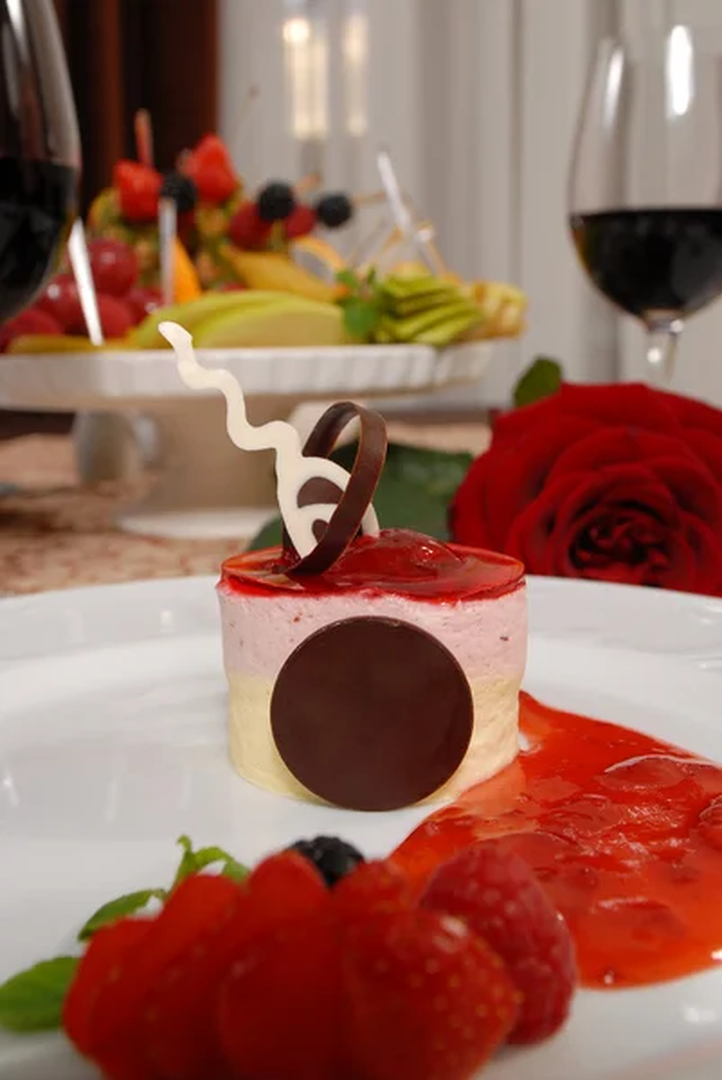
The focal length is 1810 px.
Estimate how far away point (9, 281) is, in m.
0.48
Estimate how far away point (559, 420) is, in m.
0.47
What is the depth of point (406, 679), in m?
0.37
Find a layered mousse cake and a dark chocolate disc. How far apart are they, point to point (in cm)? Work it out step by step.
Layered mousse cake: at (361, 632), depth: about 36.9 cm
Dark chocolate disc: at (371, 713), depth: about 37.1 cm
Difference in the image plane: about 1.7 cm
Depth difference = 37.1 - 36.9 = 0.2 cm
Total distance = sqrt(difference in the image plane^2 + depth difference^2) = sqrt(1.7^2 + 0.2^2) = 1.7 cm
